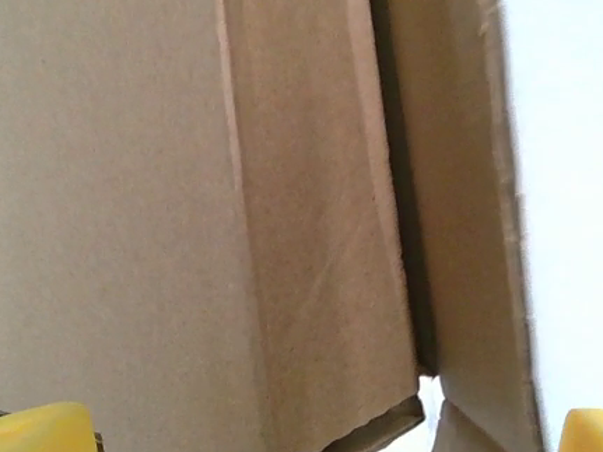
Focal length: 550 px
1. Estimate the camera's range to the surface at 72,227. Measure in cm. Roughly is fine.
Looks like 12 centimetres.
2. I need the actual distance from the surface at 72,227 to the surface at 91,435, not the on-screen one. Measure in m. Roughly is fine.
Just about 0.05 metres.
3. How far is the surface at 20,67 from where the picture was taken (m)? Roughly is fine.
The surface at 20,67 sits about 0.13 metres away.
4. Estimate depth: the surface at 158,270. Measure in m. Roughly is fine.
About 0.10 metres.
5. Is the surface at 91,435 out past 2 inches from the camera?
yes
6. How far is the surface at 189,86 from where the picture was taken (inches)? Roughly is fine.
Approximately 4 inches.
